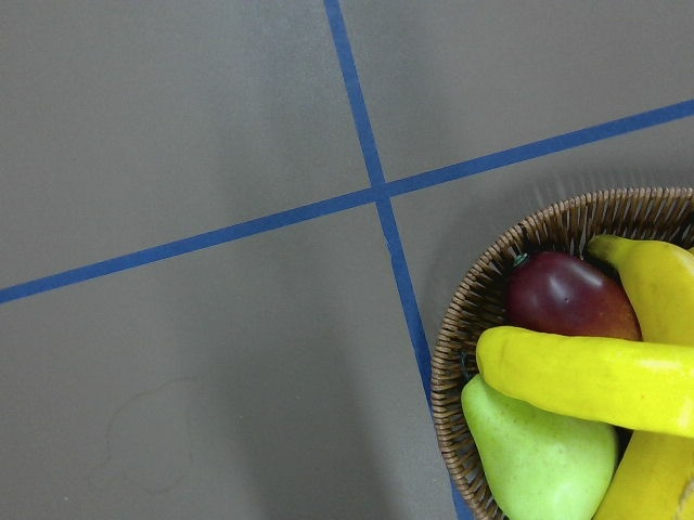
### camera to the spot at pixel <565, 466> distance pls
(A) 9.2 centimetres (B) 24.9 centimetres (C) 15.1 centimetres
(B)

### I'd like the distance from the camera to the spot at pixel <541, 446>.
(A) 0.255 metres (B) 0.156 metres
(A)

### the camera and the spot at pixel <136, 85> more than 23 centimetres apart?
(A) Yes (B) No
(A)

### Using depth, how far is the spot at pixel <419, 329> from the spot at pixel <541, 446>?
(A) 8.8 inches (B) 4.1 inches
(B)

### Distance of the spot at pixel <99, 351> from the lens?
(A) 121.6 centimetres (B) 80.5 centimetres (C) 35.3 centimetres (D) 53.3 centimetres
(C)

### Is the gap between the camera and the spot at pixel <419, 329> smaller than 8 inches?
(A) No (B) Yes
(A)

